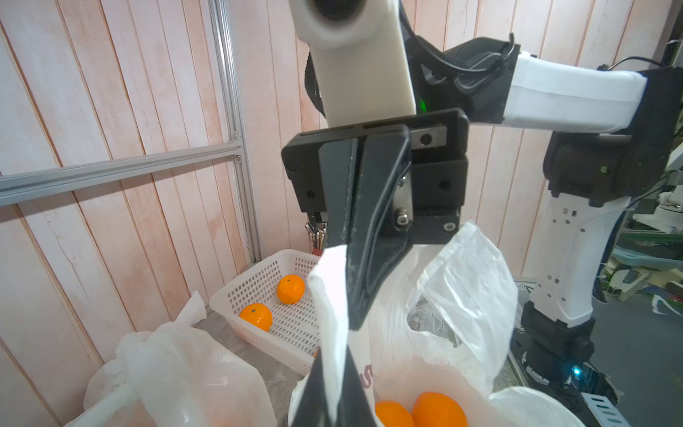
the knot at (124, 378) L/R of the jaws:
left
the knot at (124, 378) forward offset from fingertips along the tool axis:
10.6 cm
